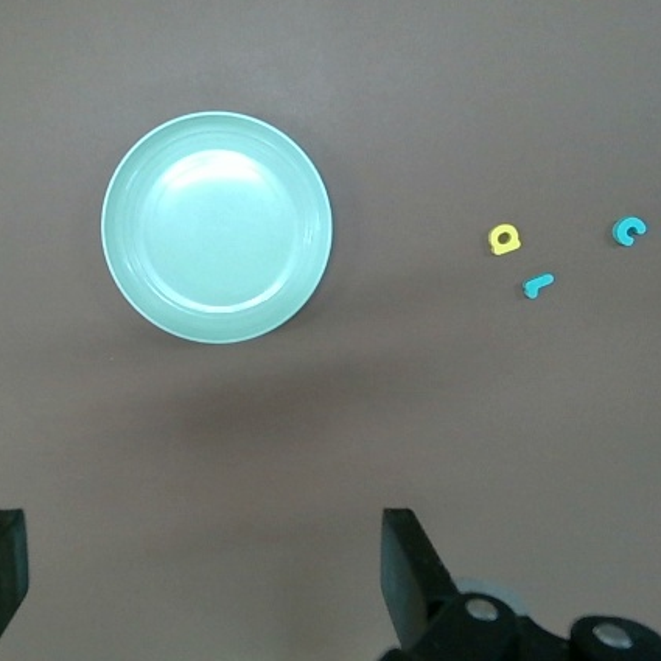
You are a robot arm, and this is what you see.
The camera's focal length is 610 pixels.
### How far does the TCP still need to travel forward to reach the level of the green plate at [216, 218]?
About 380 millimeters

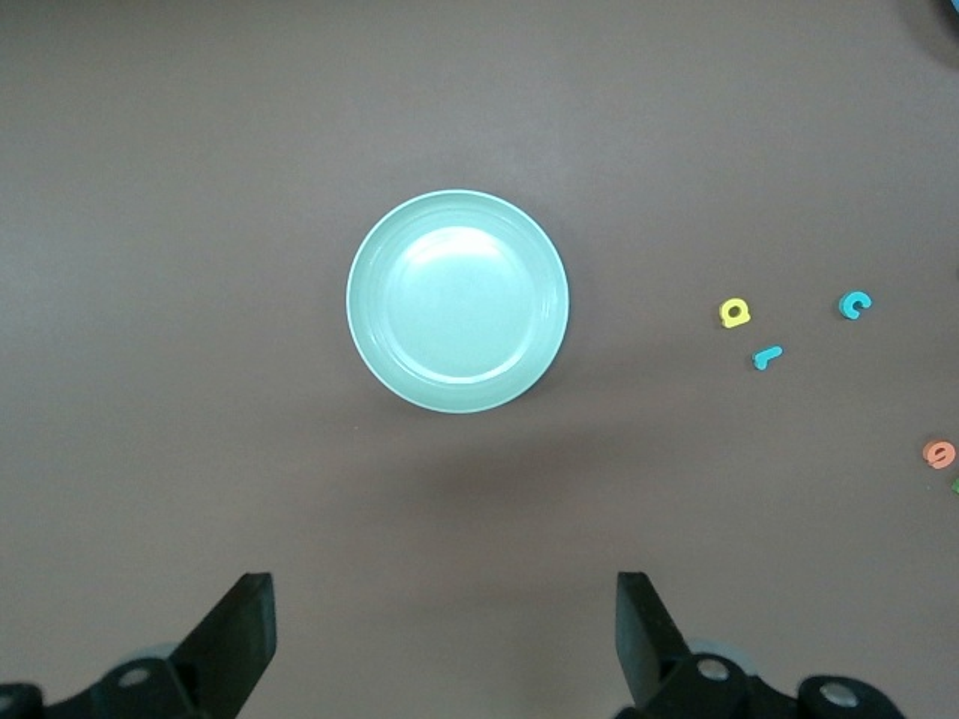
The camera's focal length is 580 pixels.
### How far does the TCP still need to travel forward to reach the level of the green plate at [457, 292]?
About 380 millimeters

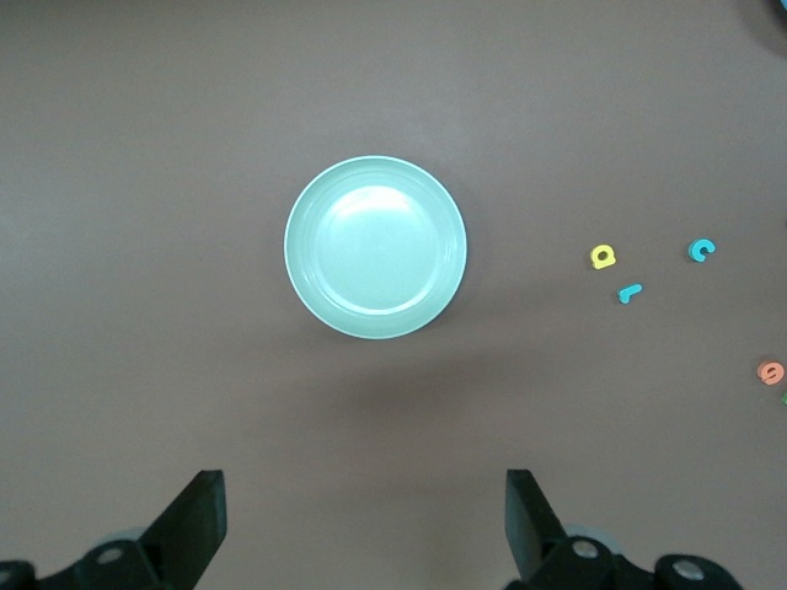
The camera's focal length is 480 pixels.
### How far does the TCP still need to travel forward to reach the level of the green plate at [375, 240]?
About 380 millimeters

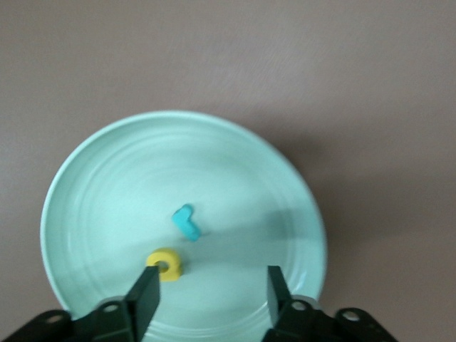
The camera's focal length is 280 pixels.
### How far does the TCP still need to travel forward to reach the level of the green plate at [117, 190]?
About 44 millimeters

